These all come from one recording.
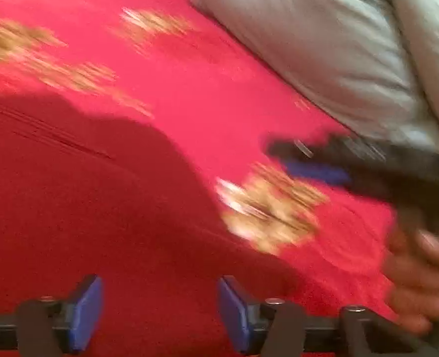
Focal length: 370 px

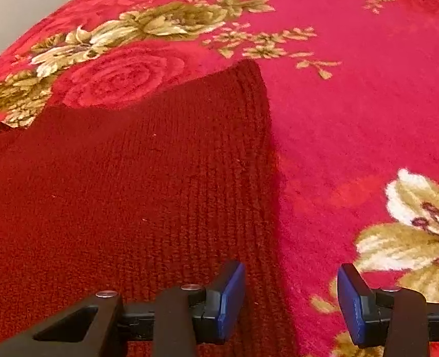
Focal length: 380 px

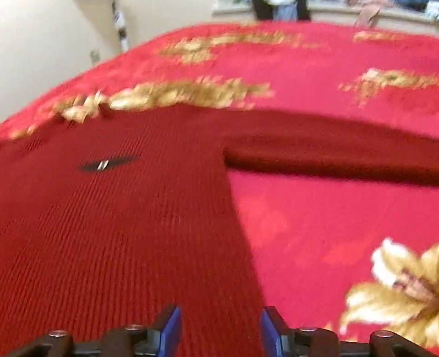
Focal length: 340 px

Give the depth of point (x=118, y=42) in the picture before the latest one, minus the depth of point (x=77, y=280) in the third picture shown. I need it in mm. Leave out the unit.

332

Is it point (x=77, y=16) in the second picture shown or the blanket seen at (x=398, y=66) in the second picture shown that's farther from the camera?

point (x=77, y=16) in the second picture shown

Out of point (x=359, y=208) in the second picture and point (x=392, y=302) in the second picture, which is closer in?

point (x=392, y=302) in the second picture

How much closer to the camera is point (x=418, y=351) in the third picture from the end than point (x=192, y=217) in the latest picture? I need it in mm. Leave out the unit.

228

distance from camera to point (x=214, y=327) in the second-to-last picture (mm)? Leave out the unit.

92

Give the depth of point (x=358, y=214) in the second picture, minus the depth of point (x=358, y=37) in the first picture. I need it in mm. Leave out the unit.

-495

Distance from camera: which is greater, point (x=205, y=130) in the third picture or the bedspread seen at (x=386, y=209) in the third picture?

point (x=205, y=130) in the third picture

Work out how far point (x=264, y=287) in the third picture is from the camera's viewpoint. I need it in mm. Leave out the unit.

240

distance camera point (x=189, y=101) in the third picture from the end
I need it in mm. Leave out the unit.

580

